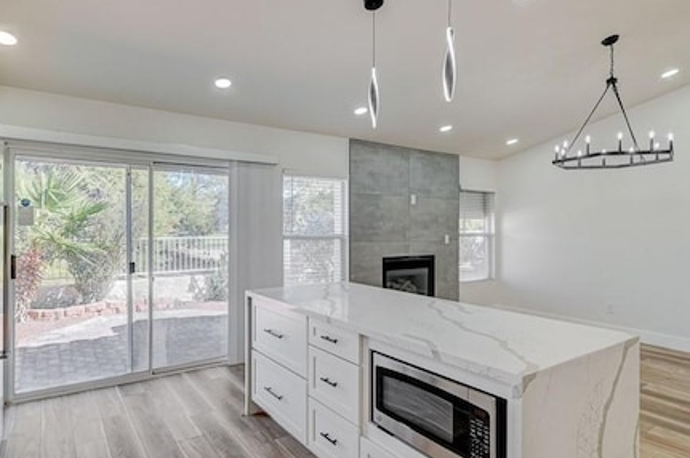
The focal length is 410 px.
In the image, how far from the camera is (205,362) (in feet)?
13.2

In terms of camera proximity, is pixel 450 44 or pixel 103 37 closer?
pixel 450 44

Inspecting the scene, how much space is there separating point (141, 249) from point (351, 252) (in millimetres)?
2518

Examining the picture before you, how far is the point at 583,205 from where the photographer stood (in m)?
6.04

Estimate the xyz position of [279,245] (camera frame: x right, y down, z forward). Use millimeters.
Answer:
(-755, 190, 4464)

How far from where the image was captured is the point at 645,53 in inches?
162

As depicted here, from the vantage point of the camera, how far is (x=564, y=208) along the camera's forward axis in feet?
20.5

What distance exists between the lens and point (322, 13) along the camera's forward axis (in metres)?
2.70

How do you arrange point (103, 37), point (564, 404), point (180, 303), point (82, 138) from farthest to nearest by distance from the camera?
point (180, 303), point (82, 138), point (103, 37), point (564, 404)

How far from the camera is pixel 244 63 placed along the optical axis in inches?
124

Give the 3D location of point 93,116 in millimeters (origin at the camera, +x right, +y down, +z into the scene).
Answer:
(-2221, -991, 3366)

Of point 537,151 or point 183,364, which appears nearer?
point 183,364

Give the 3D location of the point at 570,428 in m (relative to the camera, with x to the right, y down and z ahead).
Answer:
(0.80, 0.72, 1.54)

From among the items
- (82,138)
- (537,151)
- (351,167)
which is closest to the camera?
(82,138)

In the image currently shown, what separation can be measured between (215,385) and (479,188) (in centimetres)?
518

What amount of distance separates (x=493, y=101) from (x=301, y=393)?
376 centimetres

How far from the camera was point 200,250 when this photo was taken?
3.99m

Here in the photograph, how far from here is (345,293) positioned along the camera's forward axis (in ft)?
9.60

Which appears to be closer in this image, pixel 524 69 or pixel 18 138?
pixel 18 138

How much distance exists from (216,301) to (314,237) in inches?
55.7

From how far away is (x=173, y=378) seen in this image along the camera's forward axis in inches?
146

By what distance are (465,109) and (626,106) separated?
232 centimetres

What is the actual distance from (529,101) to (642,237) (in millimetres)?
2343
